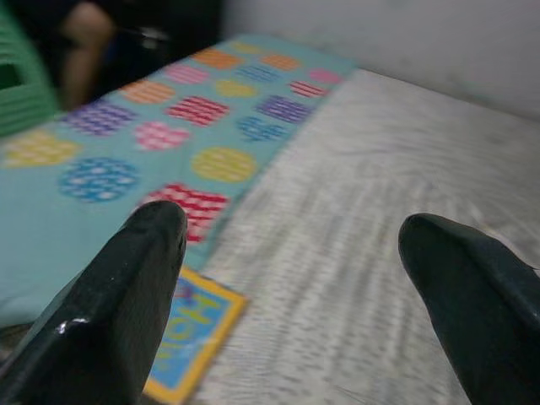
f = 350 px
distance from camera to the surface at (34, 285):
17.1 in.
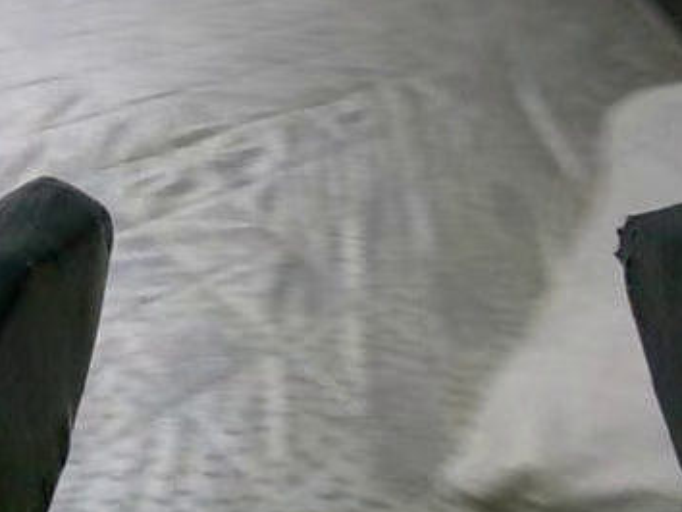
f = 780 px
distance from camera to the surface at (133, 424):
22.1 in.
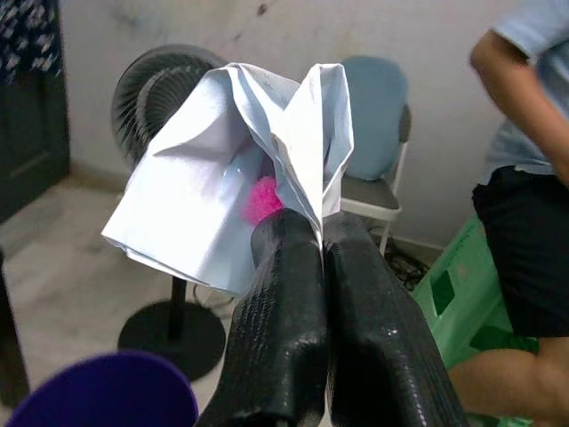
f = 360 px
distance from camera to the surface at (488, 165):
33.8 in.
